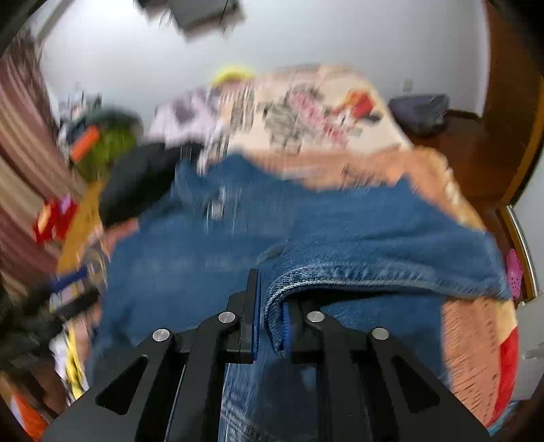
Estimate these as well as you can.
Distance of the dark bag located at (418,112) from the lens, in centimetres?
Estimated at 90.4 centimetres.
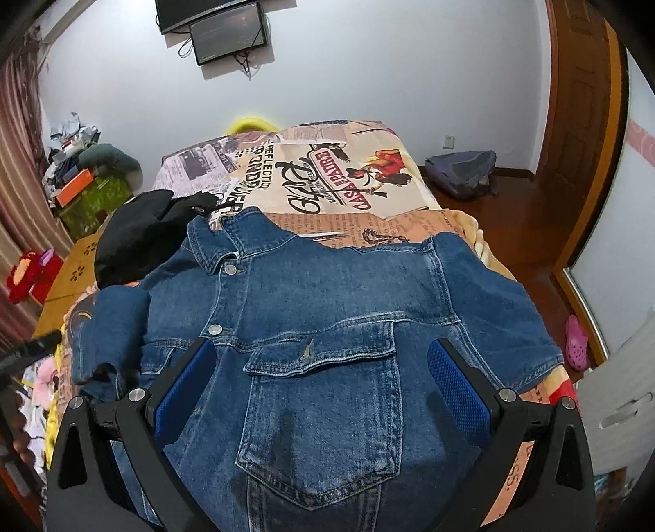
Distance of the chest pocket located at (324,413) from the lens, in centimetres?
Estimated at 15.5 centimetres.
